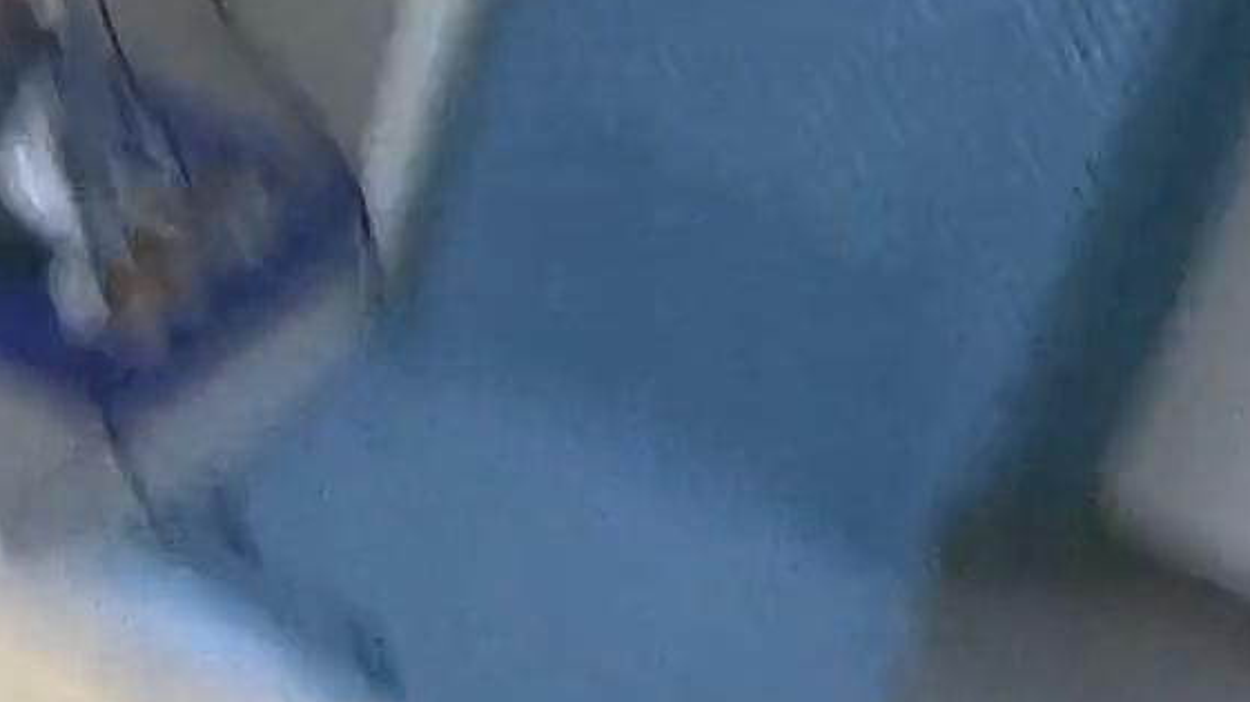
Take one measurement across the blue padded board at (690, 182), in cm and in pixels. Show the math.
Actual span: about 39.6 cm
Edge pixels: (471, 86), (1037, 334)
Apparent span = sqrt((1037 - 471)^2 + (334 - 86)^2) = 618 px
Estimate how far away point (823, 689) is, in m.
0.903
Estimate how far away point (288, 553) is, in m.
0.873
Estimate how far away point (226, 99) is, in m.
1.110
